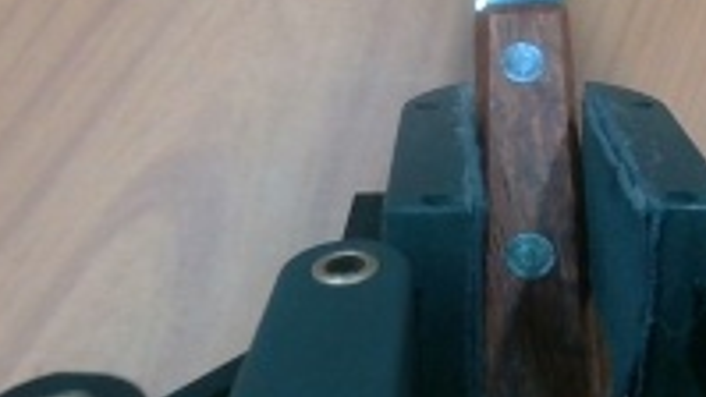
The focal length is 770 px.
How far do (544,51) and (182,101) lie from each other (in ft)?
0.198

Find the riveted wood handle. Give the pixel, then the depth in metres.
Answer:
(526,239), 0.085 metres

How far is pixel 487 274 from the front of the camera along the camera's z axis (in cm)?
8.4

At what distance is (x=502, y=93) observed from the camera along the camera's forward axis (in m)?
0.095

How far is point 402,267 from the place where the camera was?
0.231ft

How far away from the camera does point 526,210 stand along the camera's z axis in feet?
0.285

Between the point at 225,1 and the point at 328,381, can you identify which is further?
the point at 225,1

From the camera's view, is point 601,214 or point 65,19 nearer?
point 601,214

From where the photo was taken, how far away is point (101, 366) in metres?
0.114

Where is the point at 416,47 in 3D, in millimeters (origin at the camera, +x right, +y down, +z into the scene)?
(11, -24, 124)

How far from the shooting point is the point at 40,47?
0.139 metres

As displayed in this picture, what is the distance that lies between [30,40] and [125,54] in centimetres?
1.8

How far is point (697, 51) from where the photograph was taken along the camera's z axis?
0.113 metres

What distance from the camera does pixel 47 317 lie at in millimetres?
119

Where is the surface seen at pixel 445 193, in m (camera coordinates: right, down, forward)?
(0.009, -0.001, 0.075)

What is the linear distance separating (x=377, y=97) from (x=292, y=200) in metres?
0.021

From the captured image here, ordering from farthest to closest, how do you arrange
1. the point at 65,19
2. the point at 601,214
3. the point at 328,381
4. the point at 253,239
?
the point at 65,19 → the point at 253,239 → the point at 601,214 → the point at 328,381
